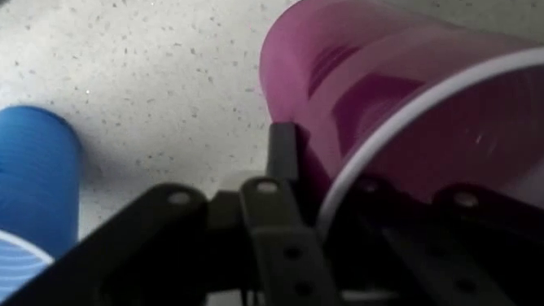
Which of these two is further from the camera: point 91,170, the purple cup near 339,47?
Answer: point 91,170
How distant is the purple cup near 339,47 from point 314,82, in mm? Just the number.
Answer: 13
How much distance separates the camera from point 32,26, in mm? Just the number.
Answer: 271
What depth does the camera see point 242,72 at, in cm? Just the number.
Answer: 29.9
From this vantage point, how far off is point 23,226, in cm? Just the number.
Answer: 20.8
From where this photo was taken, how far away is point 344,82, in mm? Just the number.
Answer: 146
